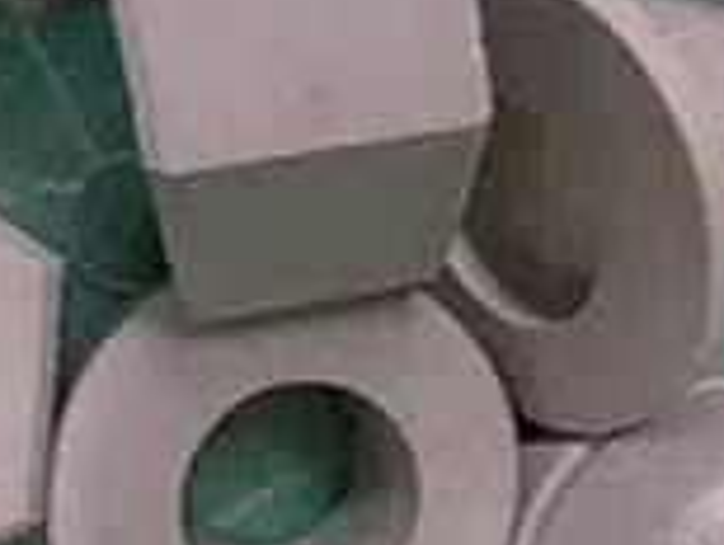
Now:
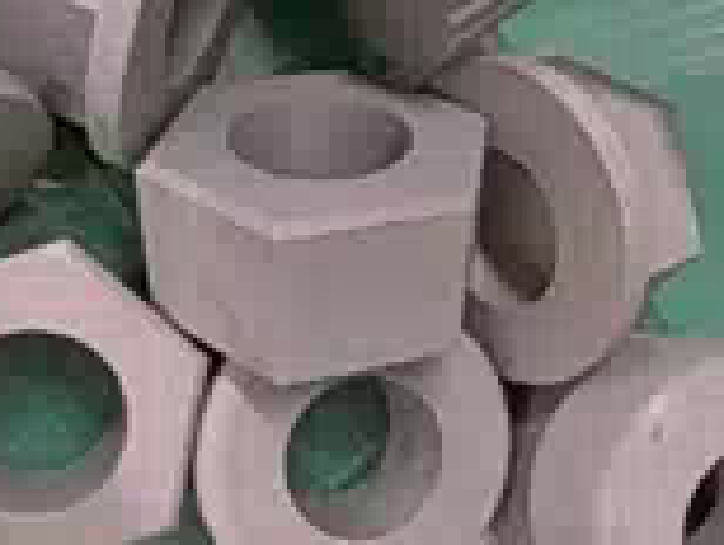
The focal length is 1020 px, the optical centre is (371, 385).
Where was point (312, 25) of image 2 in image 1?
out of view
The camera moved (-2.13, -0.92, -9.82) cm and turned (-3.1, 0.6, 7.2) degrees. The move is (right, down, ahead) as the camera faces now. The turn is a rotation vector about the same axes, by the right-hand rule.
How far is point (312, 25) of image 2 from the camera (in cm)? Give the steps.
Same point in image 1: out of view, so can't triangulate
Depth ≈ 33.2 cm
